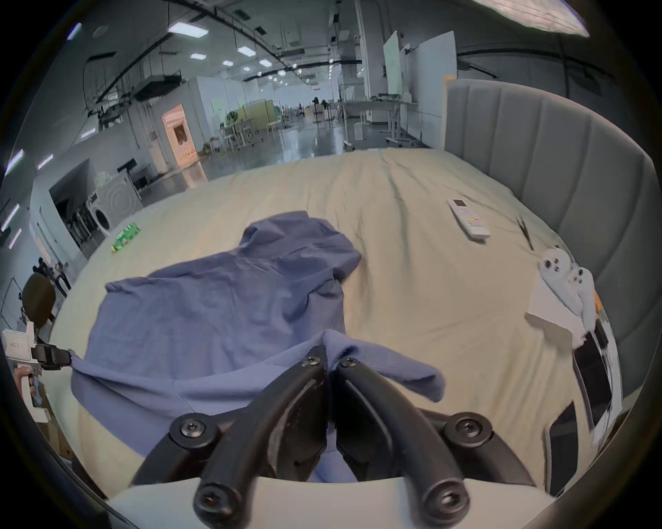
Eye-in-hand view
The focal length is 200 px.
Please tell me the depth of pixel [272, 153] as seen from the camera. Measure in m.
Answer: Approximately 3.163 m.
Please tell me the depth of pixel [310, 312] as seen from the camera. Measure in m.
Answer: Approximately 0.216 m.
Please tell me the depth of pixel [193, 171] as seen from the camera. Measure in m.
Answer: Approximately 3.750 m.
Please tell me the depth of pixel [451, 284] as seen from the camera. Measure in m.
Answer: Approximately 0.237 m.
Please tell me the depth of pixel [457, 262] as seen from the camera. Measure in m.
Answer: Approximately 0.263 m.
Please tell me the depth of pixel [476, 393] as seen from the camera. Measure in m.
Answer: Approximately 0.138 m.
